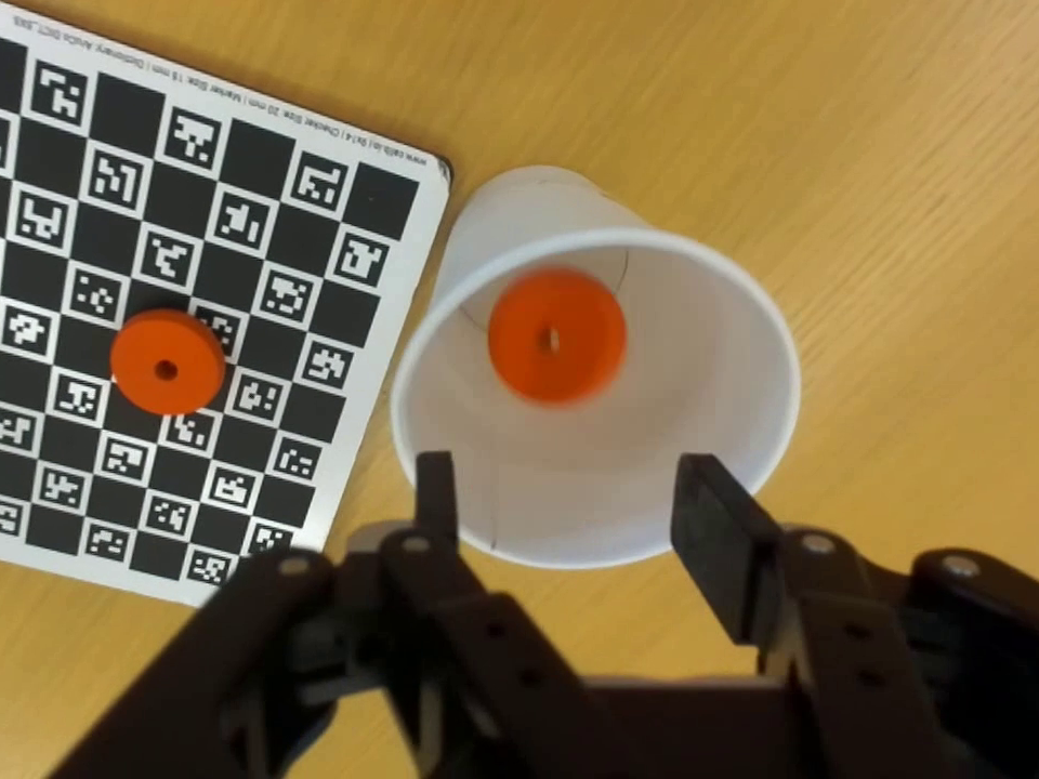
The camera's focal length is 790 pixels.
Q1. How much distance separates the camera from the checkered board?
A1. 26.7 cm

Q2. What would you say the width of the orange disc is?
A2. 3.7 cm

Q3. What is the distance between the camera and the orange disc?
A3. 22.0 cm

